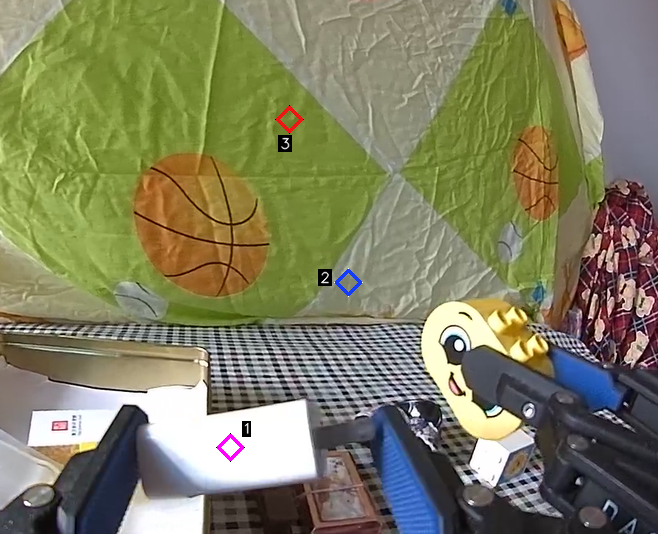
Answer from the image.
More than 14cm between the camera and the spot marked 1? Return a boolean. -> False
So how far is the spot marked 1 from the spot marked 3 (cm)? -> About 42.5cm
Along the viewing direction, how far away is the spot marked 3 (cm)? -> About 46.0cm
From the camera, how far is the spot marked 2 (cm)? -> About 53.9cm
